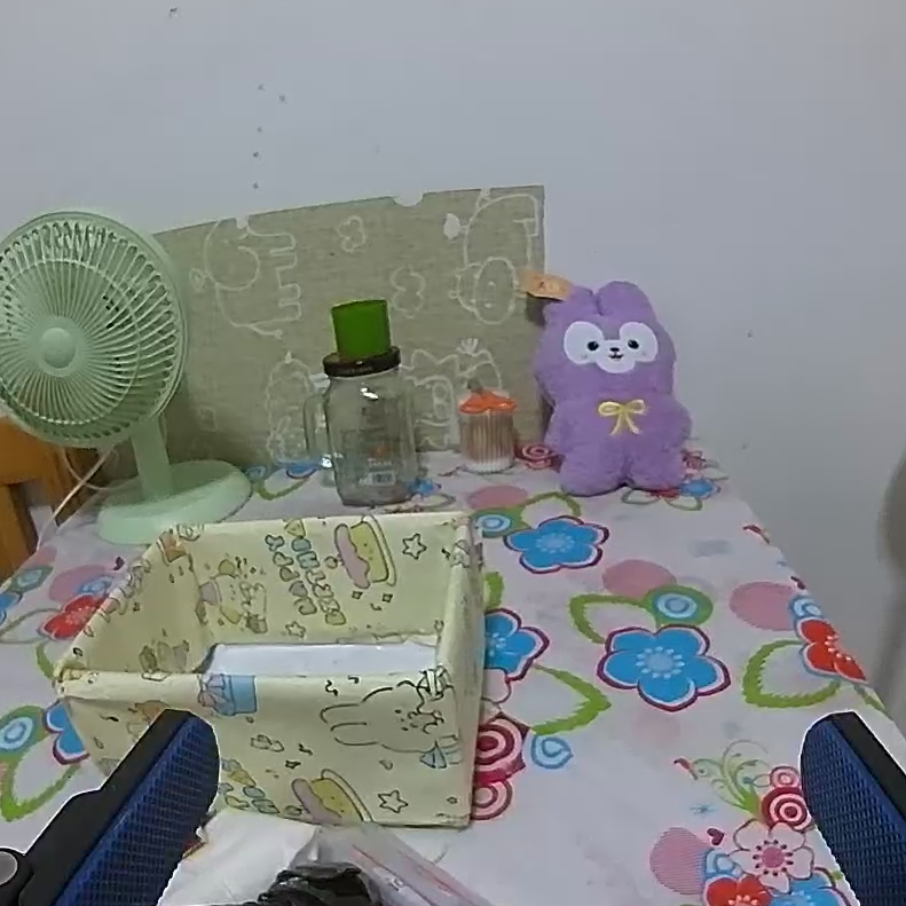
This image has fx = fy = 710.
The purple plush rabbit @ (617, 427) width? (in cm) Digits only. 11.9
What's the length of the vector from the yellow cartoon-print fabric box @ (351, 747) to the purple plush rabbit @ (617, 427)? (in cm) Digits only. 42.3
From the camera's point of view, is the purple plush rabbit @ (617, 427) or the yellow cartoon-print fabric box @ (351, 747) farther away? purple plush rabbit
